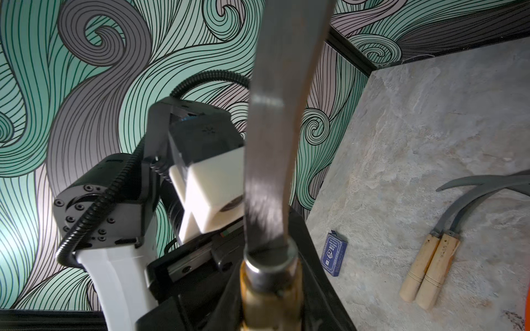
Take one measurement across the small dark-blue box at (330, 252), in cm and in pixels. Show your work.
Real size ≈ 5.7 cm
Edges: (323, 250), (343, 256)
Size in the image = √((343 - 323)² + (256 - 250)²) = 21 px
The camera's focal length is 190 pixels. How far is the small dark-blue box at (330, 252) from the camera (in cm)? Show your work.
Distance from the camera = focal length · real size / size in the image = 190 · 5.7 / 21 = 51.6 cm
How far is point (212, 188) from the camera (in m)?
0.07
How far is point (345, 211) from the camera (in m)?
0.56
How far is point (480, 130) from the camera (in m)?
0.35
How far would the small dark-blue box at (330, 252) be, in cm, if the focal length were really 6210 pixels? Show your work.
Distance from the camera = focal length · real size / size in the image = 6210 · 5.7 / 21 = 1685.6 cm
